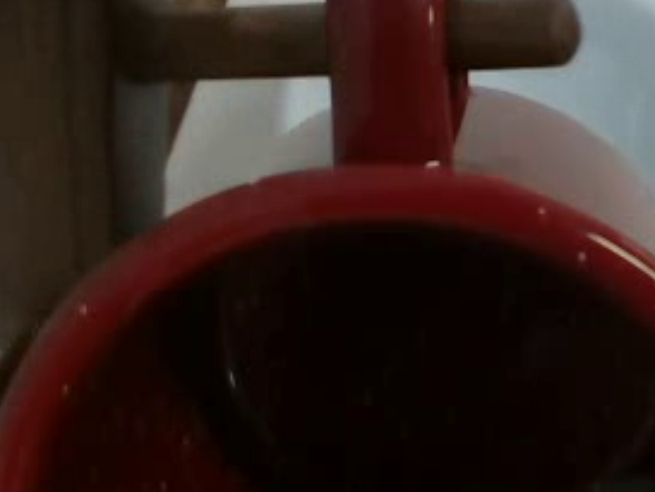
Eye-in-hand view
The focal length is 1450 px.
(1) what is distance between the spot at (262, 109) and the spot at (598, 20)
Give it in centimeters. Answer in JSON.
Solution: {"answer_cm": 13.3}
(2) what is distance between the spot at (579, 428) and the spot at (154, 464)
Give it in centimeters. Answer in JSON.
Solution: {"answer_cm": 6.3}
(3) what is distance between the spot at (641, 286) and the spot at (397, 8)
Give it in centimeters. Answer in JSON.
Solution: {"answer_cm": 4.2}
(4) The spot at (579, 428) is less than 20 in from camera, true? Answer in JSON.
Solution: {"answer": true}
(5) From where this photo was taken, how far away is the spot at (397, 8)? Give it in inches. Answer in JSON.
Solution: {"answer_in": 6.4}
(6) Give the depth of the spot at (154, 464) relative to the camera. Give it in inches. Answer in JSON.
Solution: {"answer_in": 8.0}
